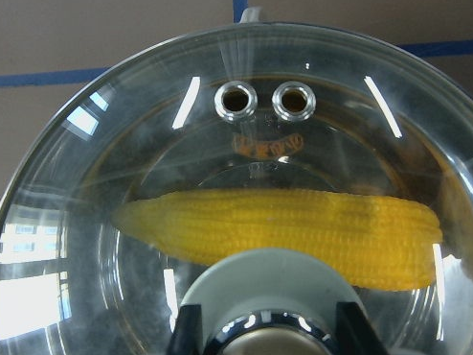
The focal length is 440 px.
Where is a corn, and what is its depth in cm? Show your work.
Position in the image: (378, 240)
Edge pixels: (119, 207), (432, 249)
Size in the image = sqrt((432 - 119)^2 + (249 - 207)^2) = 316 px
Physical size ≈ 16.4 cm
Depth = focal length * physical size / size in the image = 440 * 16.4 / 316 = 22.8 cm
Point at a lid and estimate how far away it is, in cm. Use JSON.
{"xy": [255, 106], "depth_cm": 21.2}
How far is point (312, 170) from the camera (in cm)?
26.4
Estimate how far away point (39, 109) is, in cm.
33.1
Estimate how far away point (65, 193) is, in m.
0.203
